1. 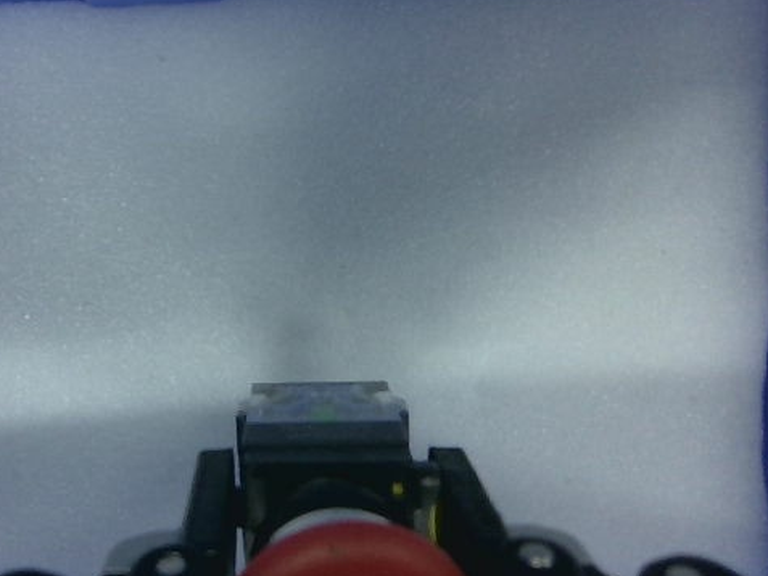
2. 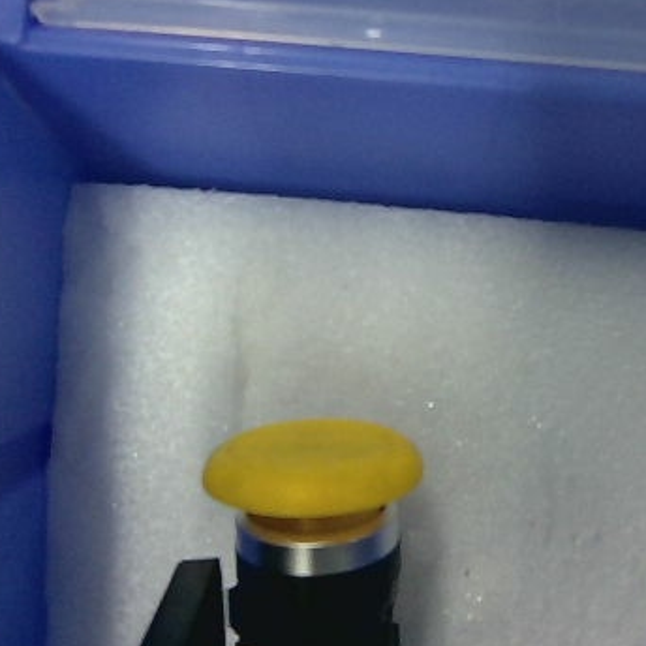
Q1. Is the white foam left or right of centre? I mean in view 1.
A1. left

